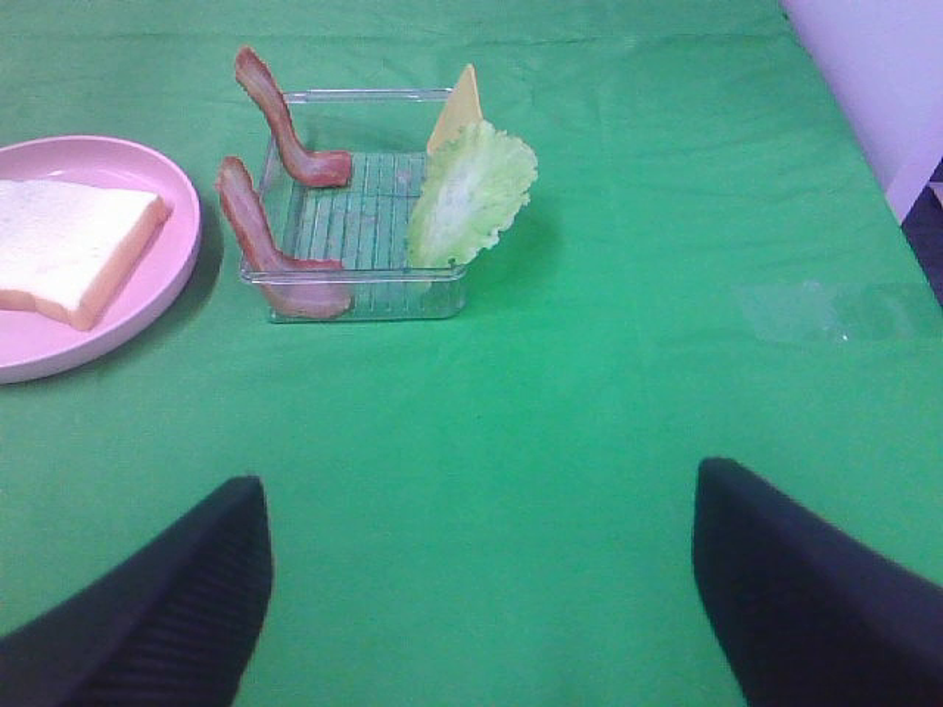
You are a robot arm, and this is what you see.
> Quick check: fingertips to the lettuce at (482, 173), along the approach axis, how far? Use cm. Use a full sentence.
Depth-wise, along the approach, the lettuce at (482, 173) lies in front of the fingers by 35.4 cm.
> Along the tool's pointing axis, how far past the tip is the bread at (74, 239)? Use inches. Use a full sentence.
In the gripper's forward direction, the gap from the tips to the bread at (74, 239) measures 13.7 in.
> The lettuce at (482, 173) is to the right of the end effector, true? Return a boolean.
True
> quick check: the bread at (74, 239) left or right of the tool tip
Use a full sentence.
For alignment with the bread at (74, 239), the direction of travel is left.
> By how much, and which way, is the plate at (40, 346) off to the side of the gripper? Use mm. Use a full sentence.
The lateral shift required before the jaws line up with the plate at (40, 346) is 243 mm left.
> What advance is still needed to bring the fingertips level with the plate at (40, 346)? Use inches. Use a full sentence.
Only counting the approach direction, the plate at (40, 346) is forward of the fingertip plane by 11.9 in.
